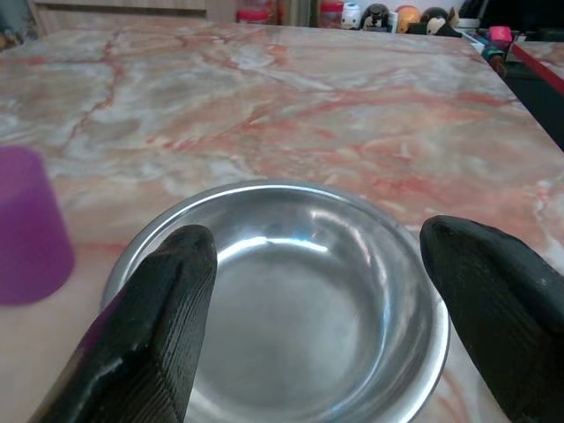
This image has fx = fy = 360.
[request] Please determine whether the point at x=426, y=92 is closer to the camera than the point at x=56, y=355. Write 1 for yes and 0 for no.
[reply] 0
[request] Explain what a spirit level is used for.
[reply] A spirit level is used to check whether a surface is perfectly horizontal or vertical.
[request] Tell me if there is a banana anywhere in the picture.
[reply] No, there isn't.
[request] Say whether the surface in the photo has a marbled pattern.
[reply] Yes, it does.
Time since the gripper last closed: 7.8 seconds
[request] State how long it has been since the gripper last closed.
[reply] It has been 7.8 seconds since the gripper last closed.
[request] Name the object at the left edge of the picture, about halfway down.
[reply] It is a purple cup.
